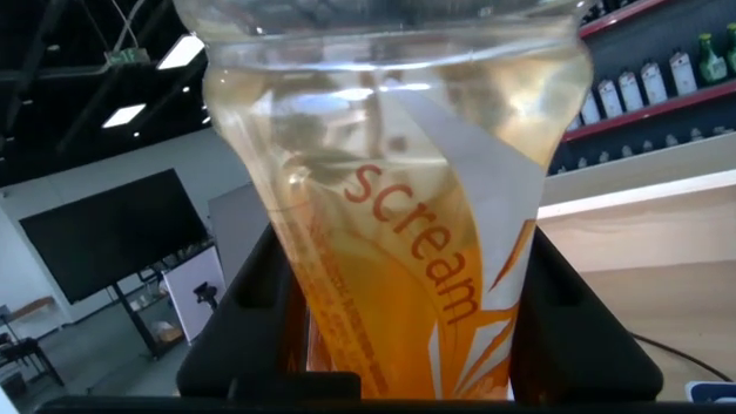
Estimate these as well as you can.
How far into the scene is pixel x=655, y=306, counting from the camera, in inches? About 19.9 in.
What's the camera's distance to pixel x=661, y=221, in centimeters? 55.5 cm or so.
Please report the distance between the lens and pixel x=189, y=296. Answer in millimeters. About 1231 mm from the camera.
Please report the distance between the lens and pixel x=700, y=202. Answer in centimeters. The depth is 51.8 cm.
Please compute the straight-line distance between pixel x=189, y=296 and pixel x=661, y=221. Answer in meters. It comes to 1.238 m.
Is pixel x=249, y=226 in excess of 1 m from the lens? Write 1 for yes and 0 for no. 0
